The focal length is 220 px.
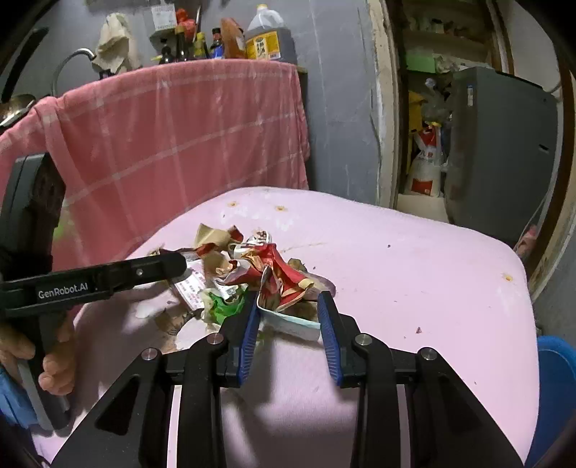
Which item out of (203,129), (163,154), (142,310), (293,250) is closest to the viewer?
(142,310)

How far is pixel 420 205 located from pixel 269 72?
1.212 meters

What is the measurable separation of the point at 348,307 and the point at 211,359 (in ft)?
0.365

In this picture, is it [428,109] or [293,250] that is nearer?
[293,250]

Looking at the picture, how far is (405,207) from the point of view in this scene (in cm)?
120.2

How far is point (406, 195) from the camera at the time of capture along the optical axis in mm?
1313

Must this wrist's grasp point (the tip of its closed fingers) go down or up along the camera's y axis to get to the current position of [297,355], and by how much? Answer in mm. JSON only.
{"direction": "down", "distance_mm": 34}

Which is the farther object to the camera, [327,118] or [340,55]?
[327,118]

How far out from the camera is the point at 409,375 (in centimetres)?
6.0

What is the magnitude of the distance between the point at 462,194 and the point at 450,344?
105.4 cm

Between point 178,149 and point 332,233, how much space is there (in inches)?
10.37

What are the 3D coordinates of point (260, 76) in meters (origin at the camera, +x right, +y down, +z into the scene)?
(-0.054, -0.346, 0.374)

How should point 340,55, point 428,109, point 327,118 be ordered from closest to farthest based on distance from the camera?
1. point 340,55
2. point 327,118
3. point 428,109

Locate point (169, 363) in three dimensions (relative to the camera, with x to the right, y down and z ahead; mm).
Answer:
(-44, 47, 66)

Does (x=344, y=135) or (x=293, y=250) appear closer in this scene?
(x=293, y=250)

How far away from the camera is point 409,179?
4.331 ft

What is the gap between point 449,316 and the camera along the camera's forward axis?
12.2 cm

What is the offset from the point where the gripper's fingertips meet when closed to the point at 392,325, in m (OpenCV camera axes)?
(0.072, 0.022, 0.002)

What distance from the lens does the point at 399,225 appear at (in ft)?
0.743

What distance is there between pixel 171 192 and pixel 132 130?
122mm

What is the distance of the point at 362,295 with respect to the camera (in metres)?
0.159

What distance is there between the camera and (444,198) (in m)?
1.173

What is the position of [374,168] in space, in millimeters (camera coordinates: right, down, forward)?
(265, -213, 601)

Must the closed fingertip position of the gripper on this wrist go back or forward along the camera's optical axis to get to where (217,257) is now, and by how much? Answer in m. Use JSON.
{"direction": "forward", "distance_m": 0.022}

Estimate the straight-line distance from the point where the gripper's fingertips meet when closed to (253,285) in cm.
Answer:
2.2

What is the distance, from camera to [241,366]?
0.069m

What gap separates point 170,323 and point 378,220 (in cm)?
23.7
